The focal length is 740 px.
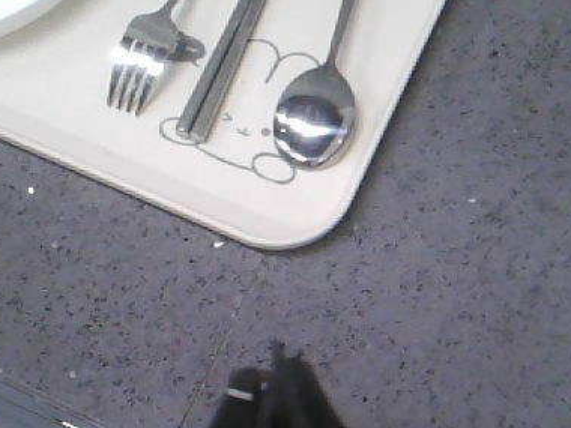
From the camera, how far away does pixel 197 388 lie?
0.953 feet

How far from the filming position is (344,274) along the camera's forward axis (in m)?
0.313

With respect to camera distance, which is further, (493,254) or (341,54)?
(341,54)

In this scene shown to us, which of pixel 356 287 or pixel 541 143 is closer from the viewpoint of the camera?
pixel 356 287

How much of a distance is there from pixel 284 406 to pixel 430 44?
301 millimetres

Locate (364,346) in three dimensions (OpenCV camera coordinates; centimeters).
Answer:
(3.2, 5.3, 29.9)

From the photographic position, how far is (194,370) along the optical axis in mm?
294

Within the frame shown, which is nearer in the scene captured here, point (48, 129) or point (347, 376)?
point (347, 376)

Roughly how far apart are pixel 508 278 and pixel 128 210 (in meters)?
0.166

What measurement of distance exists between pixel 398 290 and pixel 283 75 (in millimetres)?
120

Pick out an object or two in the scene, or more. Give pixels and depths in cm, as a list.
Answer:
- spoon (314, 125): 33.9 cm

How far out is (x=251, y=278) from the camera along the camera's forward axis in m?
0.311

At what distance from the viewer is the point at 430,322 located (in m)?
0.304

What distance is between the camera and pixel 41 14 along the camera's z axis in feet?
1.193

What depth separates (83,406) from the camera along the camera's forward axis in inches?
11.28

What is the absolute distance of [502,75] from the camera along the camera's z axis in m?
0.359

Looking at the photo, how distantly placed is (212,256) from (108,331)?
2.09 inches

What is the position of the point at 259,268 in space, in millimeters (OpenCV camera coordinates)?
(-11, 23, 313)
